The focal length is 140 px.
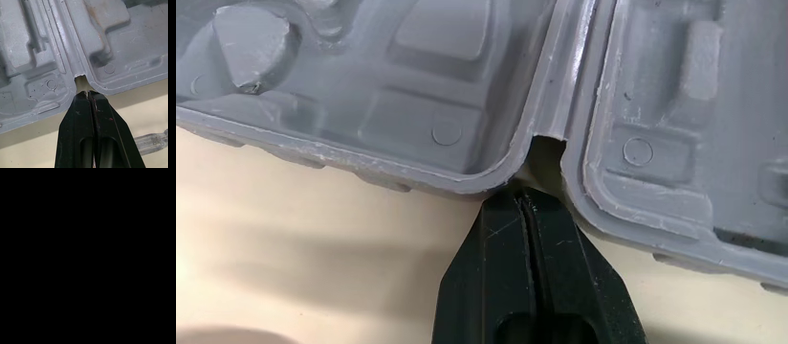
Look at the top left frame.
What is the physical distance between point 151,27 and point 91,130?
3.90 inches

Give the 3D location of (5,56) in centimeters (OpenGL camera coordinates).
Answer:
(-6.3, 2.2, -10.7)

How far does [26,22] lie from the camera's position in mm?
101

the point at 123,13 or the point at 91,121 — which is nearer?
the point at 91,121

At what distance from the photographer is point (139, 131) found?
0.342 ft

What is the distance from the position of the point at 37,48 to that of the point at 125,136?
8.5cm

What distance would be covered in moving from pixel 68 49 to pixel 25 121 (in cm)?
5.8

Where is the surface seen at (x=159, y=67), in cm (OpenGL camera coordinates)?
(5.2, 1.1, -9.8)

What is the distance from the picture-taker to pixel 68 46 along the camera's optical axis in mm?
96

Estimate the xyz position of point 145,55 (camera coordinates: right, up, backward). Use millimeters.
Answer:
(48, 22, -109)

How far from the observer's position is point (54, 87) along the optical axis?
0.11 m

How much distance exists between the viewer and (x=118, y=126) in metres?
0.06

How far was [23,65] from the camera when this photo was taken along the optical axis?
9.7cm

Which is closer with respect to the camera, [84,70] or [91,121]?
[91,121]

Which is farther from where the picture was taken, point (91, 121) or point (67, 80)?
point (67, 80)

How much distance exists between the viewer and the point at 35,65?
3.95 inches

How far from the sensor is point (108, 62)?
10.9cm

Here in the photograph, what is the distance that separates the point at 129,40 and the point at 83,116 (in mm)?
77

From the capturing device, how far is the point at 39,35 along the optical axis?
0.337 feet
